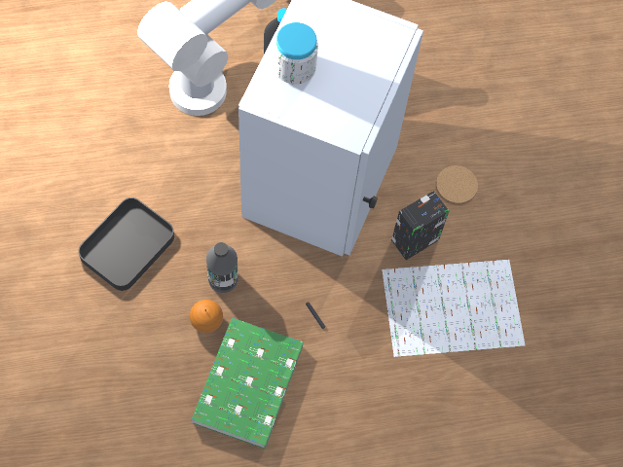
The point at x=415, y=44 — depth? Use centimetres. No need to be exact. Digits only.
Answer: 234
Estimate the distance from the camera to the coaster @ x=457, y=184. Use centimetres. No need to be exact. Digits only.
Answer: 277
What's the distance to the bottle @ x=222, y=268 from the camera position? Use centimetres. No need to be exact. Digits only.
Answer: 252
